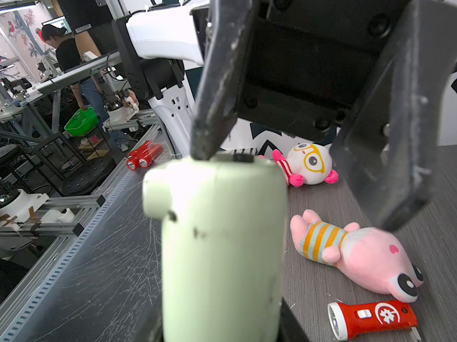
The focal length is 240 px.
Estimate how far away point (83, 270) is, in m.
0.63
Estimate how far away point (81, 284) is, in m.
0.59
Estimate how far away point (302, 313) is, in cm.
41.9
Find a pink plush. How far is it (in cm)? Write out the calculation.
Pixel: (368, 254)
Edges: (348, 277), (364, 228)
Span in the image = √((364 - 348)² + (277 - 228)²) = 52 px
Real span ≈ 8.2 cm
Depth = focal length × real span / span in the image = 240 × 8.2 / 52 = 37.8 cm
